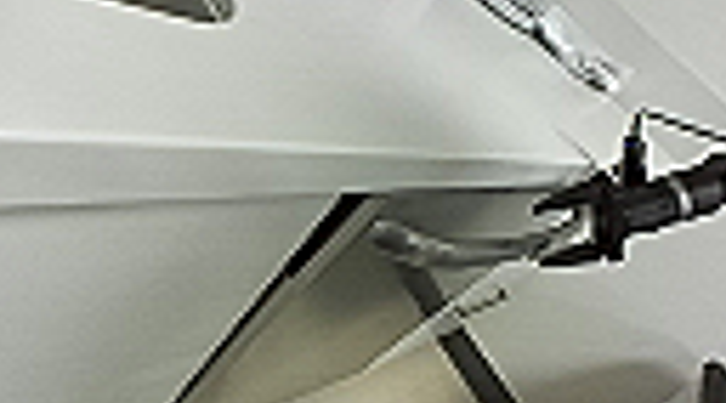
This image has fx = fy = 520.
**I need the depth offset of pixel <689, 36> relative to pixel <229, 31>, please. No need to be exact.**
Around 827 millimeters

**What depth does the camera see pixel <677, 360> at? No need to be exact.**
Around 1234 millimeters

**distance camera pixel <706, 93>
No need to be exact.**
Around 1160 millimeters

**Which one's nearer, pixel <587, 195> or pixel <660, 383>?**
Pixel <587, 195>

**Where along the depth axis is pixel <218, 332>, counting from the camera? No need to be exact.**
Around 528 millimeters

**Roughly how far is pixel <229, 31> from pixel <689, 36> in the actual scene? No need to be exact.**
Around 1202 millimeters

